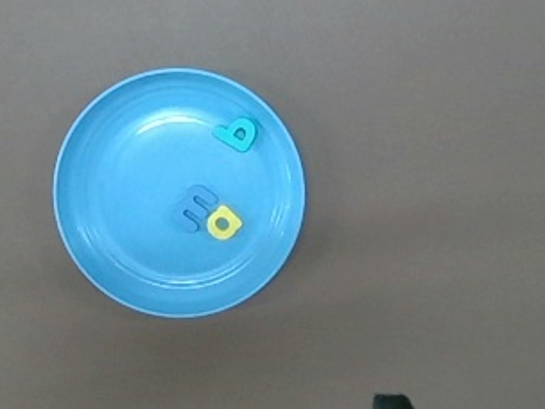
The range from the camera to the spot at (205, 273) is 568 millimetres.
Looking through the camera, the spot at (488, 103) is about 572 millimetres away.
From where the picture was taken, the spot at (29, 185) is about 556 millimetres away.
